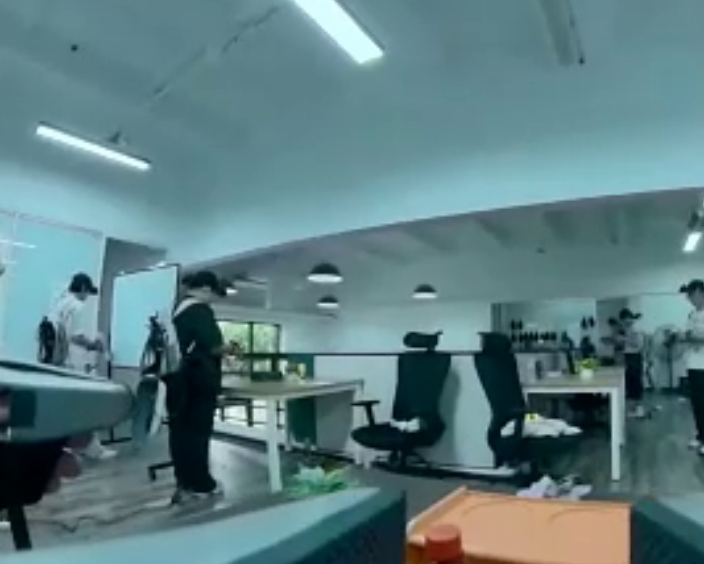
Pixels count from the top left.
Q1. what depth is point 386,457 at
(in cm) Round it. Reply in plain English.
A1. The depth of point 386,457 is 322 cm.

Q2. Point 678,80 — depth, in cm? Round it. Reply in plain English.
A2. From where the picture was taken, point 678,80 is about 216 cm away.

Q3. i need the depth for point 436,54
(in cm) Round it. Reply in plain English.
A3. In this image, the depth of point 436,54 is roughly 327 cm.

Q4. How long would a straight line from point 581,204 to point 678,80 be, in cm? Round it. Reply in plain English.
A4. Point 581,204 and point 678,80 are 129 cm apart.

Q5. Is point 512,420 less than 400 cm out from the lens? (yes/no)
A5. Yes

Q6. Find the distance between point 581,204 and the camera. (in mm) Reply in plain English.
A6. The distance from the camera to point 581,204 is 2645 mm.

